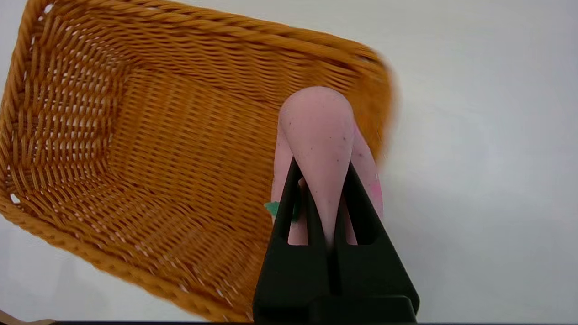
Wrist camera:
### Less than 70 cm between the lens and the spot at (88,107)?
yes

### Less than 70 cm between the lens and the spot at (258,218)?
yes

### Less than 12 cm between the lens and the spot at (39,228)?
no

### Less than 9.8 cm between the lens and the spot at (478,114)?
no

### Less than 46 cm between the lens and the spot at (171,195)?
yes

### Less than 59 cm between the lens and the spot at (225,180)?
yes

